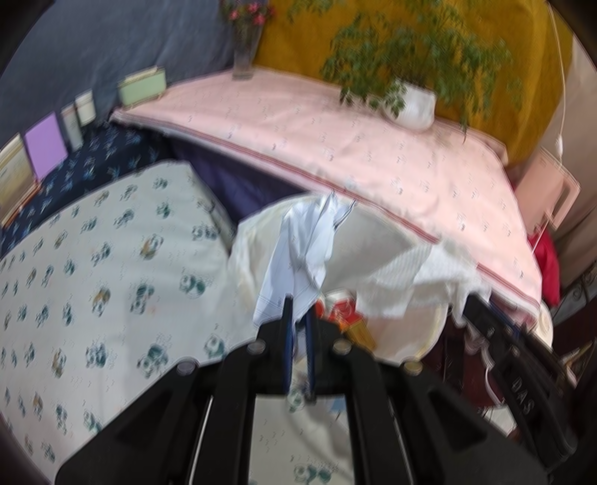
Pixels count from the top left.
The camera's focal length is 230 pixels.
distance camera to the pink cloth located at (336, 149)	38.9 cm
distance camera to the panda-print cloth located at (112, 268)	22.4 cm
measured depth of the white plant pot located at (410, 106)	47.7 cm
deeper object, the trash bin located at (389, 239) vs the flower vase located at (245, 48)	the flower vase
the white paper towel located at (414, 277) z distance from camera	12.9 cm
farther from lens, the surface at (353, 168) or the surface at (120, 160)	the surface at (120, 160)
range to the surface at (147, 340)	18.1 cm
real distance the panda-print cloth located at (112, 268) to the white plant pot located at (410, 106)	71.2 cm
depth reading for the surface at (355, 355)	7.1 cm
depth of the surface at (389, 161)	39.6 cm
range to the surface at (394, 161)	40.0 cm
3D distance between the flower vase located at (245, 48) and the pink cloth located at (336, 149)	82.3 cm
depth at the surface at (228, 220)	59.8 cm
